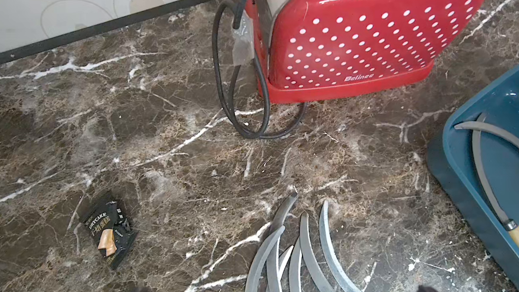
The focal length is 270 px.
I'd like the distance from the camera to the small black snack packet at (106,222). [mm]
The small black snack packet at (106,222) sits about 338 mm away.
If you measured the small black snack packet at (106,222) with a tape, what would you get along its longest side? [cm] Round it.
Roughly 8 cm.
